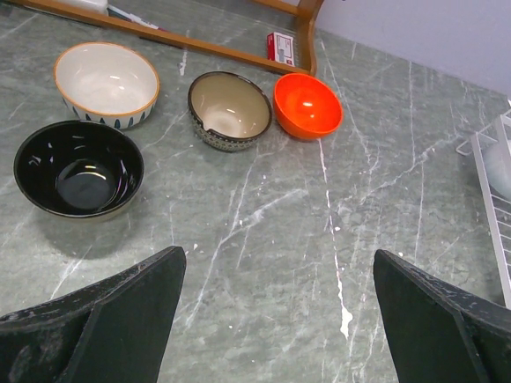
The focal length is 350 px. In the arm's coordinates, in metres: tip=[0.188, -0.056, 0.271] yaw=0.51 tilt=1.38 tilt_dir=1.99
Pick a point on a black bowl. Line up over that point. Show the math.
Black bowl: pixel (79, 169)
Spot straight below the gripper: (184, 339)
Offset right in the picture ≈ -0.140 m
Offset up in the picture ≈ 0.165 m
Picture right, in the arm's axes = (cos(yaw), sin(yaw)) = (cos(0.51), sin(0.51)) = (0.873, 0.488)
Picture up, in the arm's axes = (-sin(yaw), cos(yaw)) = (-0.488, 0.873)
Move = offset right * picture right + offset up * picture up = -0.140 * (0.873, 0.488) + 0.165 * (-0.488, 0.873) = (-0.203, 0.076) m
New position = tip + move = (0.188, -0.056) + (-0.203, 0.076) = (-0.015, 0.020) m
Distance to move = sqrt((-0.203)^2 + 0.076^2) = 0.217 m
Lined up before the move (within 0.02 m)? 0.217 >= 0.02, so no
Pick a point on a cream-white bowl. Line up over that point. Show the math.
Cream-white bowl: pixel (108, 84)
Spot straight below the gripper: (184, 339)
Offset right in the picture ≈ -0.141 m
Offset up in the picture ≈ 0.298 m
Picture right, in the arm's axes = (cos(yaw), sin(yaw)) = (cos(0.51), sin(0.51)) = (0.873, 0.488)
Picture up, in the arm's axes = (-sin(yaw), cos(yaw)) = (-0.488, 0.873)
Move = offset right * picture right + offset up * picture up = -0.141 * (0.873, 0.488) + 0.298 * (-0.488, 0.873) = (-0.269, 0.191) m
New position = tip + move = (0.188, -0.056) + (-0.269, 0.191) = (-0.081, 0.135) m
Distance to move = sqrt((-0.269)^2 + 0.191^2) = 0.330 m
Lined up before the move (within 0.02 m)? 0.330 >= 0.02, so no
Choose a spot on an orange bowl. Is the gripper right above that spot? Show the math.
Orange bowl: pixel (308, 109)
Spot straight below the gripper: (184, 339)
Offset right in the picture ≈ 0.141 m
Offset up in the picture ≈ 0.352 m
Picture right, in the arm's axes = (cos(yaw), sin(yaw)) = (cos(0.51), sin(0.51)) = (0.873, 0.488)
Picture up, in the arm's axes = (-sin(yaw), cos(yaw)) = (-0.488, 0.873)
Move = offset right * picture right + offset up * picture up = 0.141 * (0.873, 0.488) + 0.352 * (-0.488, 0.873) = (-0.049, 0.376) m
New position = tip + move = (0.188, -0.056) + (-0.049, 0.376) = (0.139, 0.320) m
Distance to move = sqrt((-0.049)^2 + 0.376^2) = 0.379 m
Lined up (within 0.02 m)? 0.379 >= 0.02, so no
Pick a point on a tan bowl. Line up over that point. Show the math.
Tan bowl: pixel (230, 107)
Spot straight below the gripper: (184, 339)
Offset right in the picture ≈ 0.017 m
Offset up in the picture ≈ 0.311 m
Picture right, in the arm's axes = (cos(yaw), sin(yaw)) = (cos(0.51), sin(0.51)) = (0.873, 0.488)
Picture up, in the arm's axes = (-sin(yaw), cos(yaw)) = (-0.488, 0.873)
Move = offset right * picture right + offset up * picture up = 0.017 * (0.873, 0.488) + 0.311 * (-0.488, 0.873) = (-0.137, 0.280) m
New position = tip + move = (0.188, -0.056) + (-0.137, 0.280) = (0.051, 0.224) m
Distance to move = sqrt((-0.137)^2 + 0.280^2) = 0.312 m
Lined up before the move (within 0.02 m)? 0.312 >= 0.02, so no
